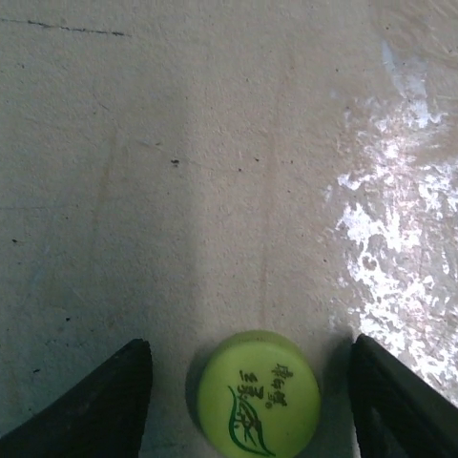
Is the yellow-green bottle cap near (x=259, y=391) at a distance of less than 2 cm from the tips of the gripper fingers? yes
